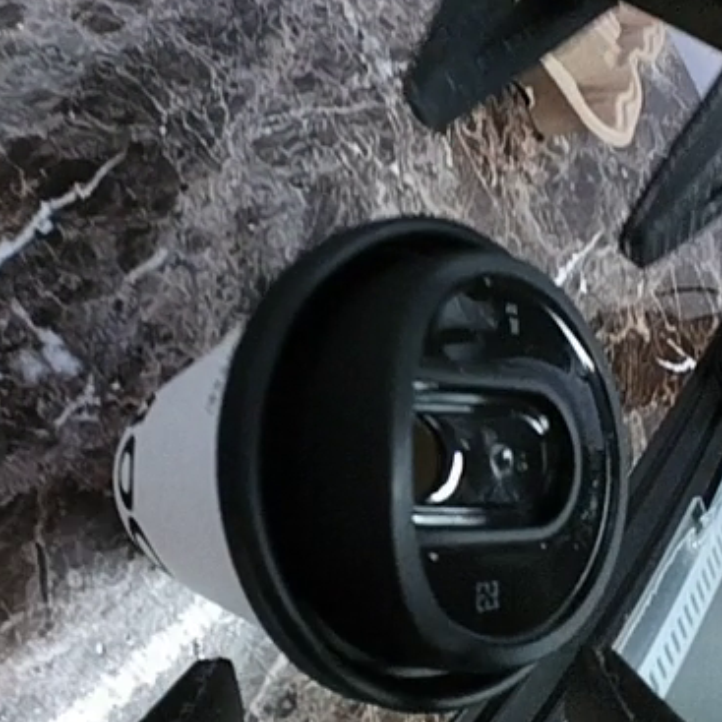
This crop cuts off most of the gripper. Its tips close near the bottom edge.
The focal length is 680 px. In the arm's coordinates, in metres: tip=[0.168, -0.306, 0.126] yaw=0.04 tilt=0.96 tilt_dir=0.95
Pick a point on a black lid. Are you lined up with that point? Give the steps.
Black lid: pixel (410, 604)
Where the gripper would land if it went straight down: (395, 686)
Offset right in the image ≈ -0.007 m (measured parallel to the ground, though from here the point appears right of the landing spot)
Offset up in the image ≈ 0.014 m
Image right, in the arm's axes = (cos(yaw), sin(yaw)) = (cos(0.04), sin(0.04)) = (0.999, 0.040)
Image up, in the arm's axes = (-sin(yaw), cos(yaw)) = (-0.040, 0.999)
Move = offset right × image right + offset up × image up = -0.007 × (0.999, 0.040) + 0.014 × (-0.040, 0.999) = (-0.008, 0.014) m
Target = tip + move = (0.168, -0.306) + (-0.008, 0.014) = (0.160, -0.292) m
Length of the move = √((-0.008)² + 0.014²) = 0.016 m
Lined up (within 0.02 m)? 0.016 < 0.02, so yes
